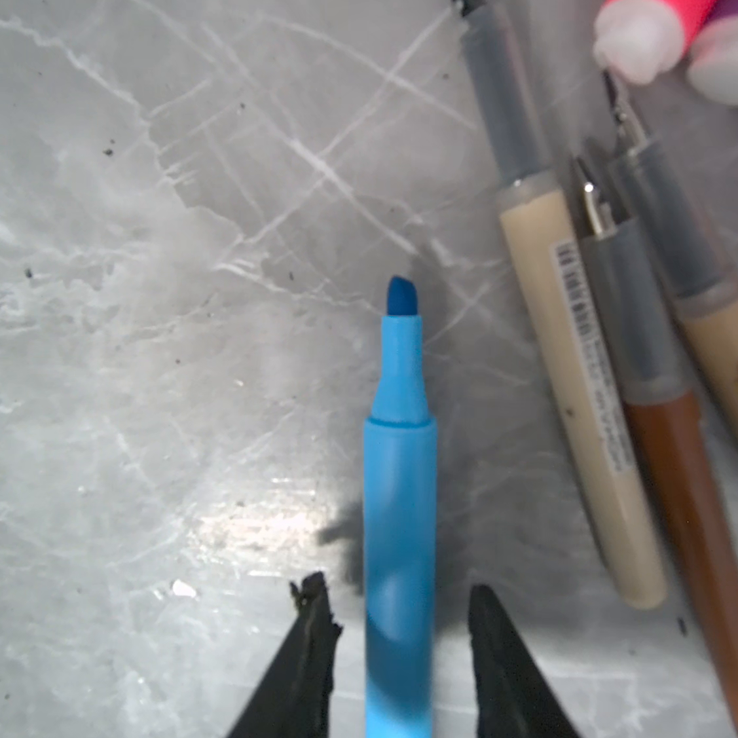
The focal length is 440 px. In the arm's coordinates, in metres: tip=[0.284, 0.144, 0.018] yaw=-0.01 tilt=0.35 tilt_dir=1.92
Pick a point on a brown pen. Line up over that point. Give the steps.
Brown pen: pixel (664, 413)
Going straight down, the gripper lands at: (391, 612)
Gap right in the image ≈ 0.052 m
Gap up in the image ≈ 0.043 m
Image right, in the arm's axes = (cos(yaw), sin(yaw)) = (cos(-0.01), sin(-0.01)) = (1.000, -0.010)
Image up, in the arm's axes = (-sin(yaw), cos(yaw)) = (0.010, 1.000)
Move = gap right * image right + gap up * image up = 0.052 * (1.000, -0.010) + 0.043 * (0.010, 1.000) = (0.052, 0.042) m
New position = tip + move = (0.284, 0.144) + (0.052, 0.042) = (0.336, 0.186) m
Length of the move = sqrt(0.052^2 + 0.042^2) = 0.067 m
Lined up already (within 0.02 m)? 0.067 >= 0.02, so no
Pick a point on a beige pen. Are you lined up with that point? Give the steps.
Beige pen: pixel (716, 310)
Going straight down, the gripper lands at: (391, 612)
Gap right in the image ≈ 0.058 m
Gap up in the image ≈ 0.061 m
Image right, in the arm's axes = (cos(yaw), sin(yaw)) = (cos(-0.01), sin(-0.01)) = (1.000, -0.010)
Image up, in the arm's axes = (-sin(yaw), cos(yaw)) = (0.010, 1.000)
Move = gap right * image right + gap up * image up = 0.058 * (1.000, -0.010) + 0.061 * (0.010, 1.000) = (0.059, 0.060) m
New position = tip + move = (0.284, 0.144) + (0.059, 0.060) = (0.343, 0.204) m
Length of the move = sqrt(0.059^2 + 0.060^2) = 0.084 m
Lined up (within 0.02 m)? 0.084 >= 0.02, so no
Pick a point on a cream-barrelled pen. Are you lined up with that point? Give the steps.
Cream-barrelled pen: pixel (537, 225)
Going straight down, the gripper lands at: (391, 612)
Gap right in the image ≈ 0.026 m
Gap up in the image ≈ 0.075 m
Image right, in the arm's axes = (cos(yaw), sin(yaw)) = (cos(-0.01), sin(-0.01)) = (1.000, -0.010)
Image up, in the arm's axes = (-sin(yaw), cos(yaw)) = (0.010, 1.000)
Move = gap right * image right + gap up * image up = 0.026 * (1.000, -0.010) + 0.075 * (0.010, 1.000) = (0.027, 0.075) m
New position = tip + move = (0.284, 0.144) + (0.027, 0.075) = (0.311, 0.219) m
Length of the move = sqrt(0.027^2 + 0.075^2) = 0.080 m
Lined up (within 0.02 m)? 0.080 >= 0.02, so no
